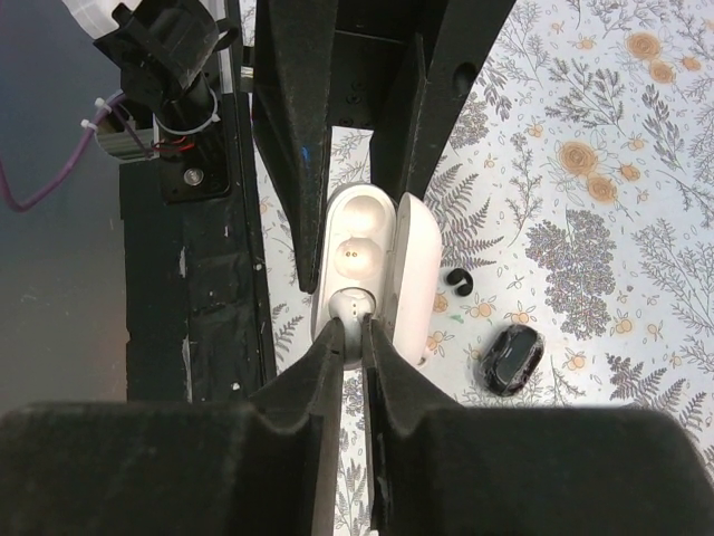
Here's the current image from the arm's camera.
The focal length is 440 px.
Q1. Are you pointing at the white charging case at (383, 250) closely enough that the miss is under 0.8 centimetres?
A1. Nope.

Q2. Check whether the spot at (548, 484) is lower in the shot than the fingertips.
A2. Yep.

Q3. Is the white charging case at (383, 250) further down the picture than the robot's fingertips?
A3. Nope.

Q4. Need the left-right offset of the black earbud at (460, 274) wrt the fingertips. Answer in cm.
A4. 10 centimetres to the right.

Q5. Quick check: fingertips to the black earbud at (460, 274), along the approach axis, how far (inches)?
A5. 7 inches.

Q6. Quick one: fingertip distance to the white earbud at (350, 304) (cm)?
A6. 1 centimetre.

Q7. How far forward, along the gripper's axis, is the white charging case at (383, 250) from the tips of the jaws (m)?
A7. 0.02 metres.

